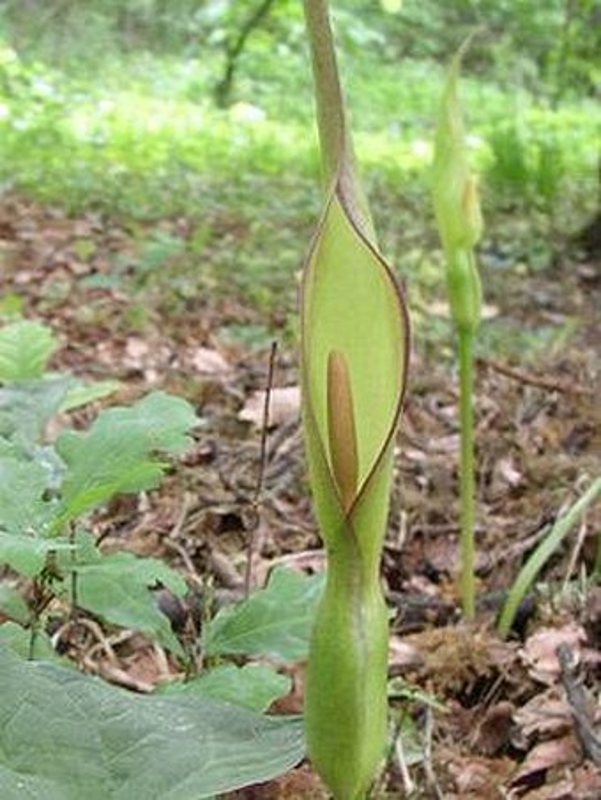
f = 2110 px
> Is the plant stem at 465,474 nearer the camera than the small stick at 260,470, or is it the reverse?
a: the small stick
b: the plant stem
a
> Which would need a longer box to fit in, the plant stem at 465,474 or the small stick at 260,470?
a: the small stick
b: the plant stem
b
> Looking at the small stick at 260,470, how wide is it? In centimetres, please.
0.3 cm
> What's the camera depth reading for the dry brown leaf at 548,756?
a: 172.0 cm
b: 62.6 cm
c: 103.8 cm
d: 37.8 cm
c
